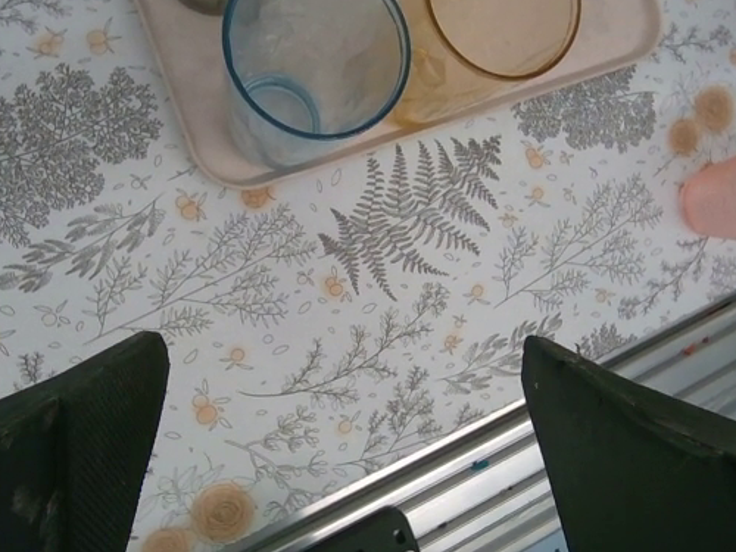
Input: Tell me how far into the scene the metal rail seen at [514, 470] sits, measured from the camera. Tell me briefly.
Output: Around 43.6 cm.
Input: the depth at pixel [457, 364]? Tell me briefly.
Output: 42.1 cm from the camera.
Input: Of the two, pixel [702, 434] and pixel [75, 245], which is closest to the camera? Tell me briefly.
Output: Going with pixel [702, 434].
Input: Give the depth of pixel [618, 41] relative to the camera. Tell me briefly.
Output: It's roughly 46.1 cm from the lens.
